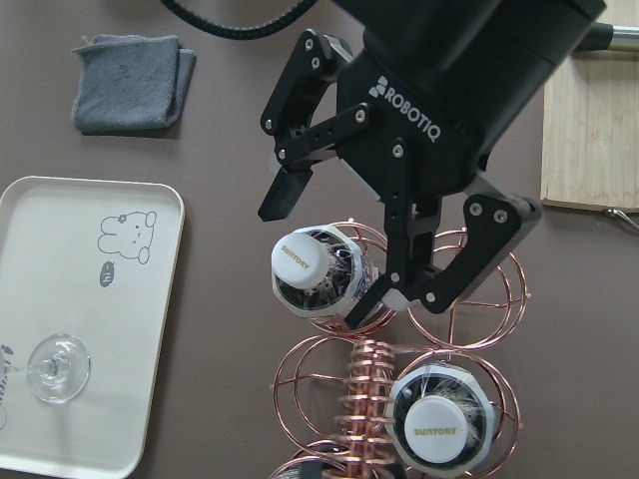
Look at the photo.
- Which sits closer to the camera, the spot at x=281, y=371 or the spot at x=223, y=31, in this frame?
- The spot at x=223, y=31.
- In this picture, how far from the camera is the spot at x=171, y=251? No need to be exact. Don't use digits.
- Five hundred two millimetres.
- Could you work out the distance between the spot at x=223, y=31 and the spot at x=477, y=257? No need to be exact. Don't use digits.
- One hundred seventy-four millimetres.
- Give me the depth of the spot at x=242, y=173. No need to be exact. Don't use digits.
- Five hundred eighteen millimetres.
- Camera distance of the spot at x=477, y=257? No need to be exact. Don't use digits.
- One hundred seventy-eight millimetres.
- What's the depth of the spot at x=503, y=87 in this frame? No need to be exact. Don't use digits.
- One hundred sixty-four millimetres.
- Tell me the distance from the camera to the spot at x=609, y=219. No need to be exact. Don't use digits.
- Four hundred sixty-three millimetres.
